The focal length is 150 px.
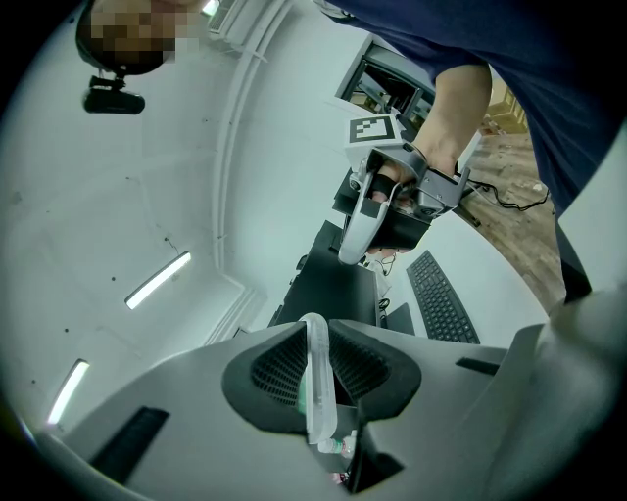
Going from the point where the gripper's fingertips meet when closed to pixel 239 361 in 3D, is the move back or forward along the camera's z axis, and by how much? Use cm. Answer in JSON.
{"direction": "back", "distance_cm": 5.7}

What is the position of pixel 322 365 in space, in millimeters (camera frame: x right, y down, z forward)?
(6, 90, 97)

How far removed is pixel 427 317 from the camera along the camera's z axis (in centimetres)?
37.4

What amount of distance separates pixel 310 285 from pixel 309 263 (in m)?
0.105

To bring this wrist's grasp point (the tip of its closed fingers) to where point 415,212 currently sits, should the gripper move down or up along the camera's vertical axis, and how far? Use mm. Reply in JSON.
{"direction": "up", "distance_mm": 102}

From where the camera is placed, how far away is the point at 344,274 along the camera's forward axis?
58.6cm

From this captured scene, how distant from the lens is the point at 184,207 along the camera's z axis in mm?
1941

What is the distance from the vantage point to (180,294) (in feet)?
7.952

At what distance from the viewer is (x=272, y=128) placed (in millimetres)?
1677

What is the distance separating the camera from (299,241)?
8.346 ft

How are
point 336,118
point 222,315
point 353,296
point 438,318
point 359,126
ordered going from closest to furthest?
point 359,126 → point 438,318 → point 353,296 → point 336,118 → point 222,315

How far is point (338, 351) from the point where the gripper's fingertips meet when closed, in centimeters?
2.8

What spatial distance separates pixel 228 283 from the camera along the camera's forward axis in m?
3.116

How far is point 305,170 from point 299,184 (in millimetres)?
215

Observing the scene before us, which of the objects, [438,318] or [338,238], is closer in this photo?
[438,318]

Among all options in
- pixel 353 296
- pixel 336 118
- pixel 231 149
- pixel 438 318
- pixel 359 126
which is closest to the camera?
pixel 359 126

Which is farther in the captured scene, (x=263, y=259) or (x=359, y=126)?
(x=263, y=259)

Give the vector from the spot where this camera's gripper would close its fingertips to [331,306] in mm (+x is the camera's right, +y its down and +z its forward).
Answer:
(43, 127, 334)

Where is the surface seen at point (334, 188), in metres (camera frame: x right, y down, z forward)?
(0.268, -0.849, 1.955)

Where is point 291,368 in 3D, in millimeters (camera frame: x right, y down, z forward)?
(-16, 81, 84)

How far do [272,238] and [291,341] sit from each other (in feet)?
8.788

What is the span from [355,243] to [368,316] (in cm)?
40.2

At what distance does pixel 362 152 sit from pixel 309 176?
201.6 centimetres

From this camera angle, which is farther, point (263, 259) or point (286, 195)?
point (263, 259)

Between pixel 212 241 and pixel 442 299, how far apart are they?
376.8 centimetres

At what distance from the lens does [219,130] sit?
144.1 cm

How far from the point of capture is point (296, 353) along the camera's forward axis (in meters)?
0.092
